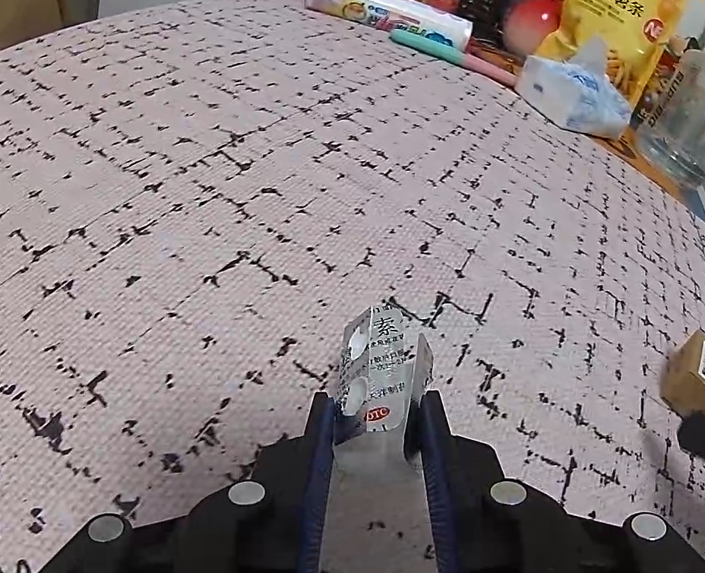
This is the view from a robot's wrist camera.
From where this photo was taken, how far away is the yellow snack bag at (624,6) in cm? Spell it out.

fifty centimetres

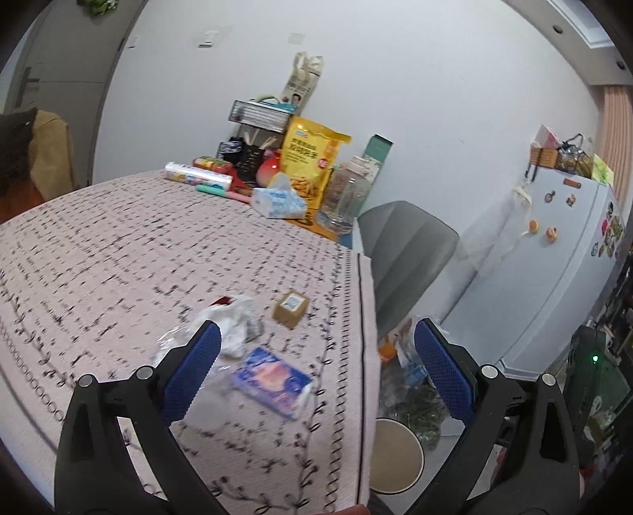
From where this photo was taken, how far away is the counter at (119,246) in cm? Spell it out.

twenty-eight centimetres

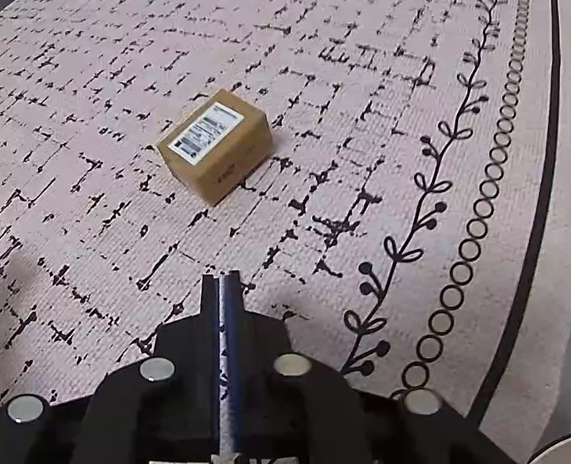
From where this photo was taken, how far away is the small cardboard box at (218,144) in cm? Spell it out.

nineteen centimetres

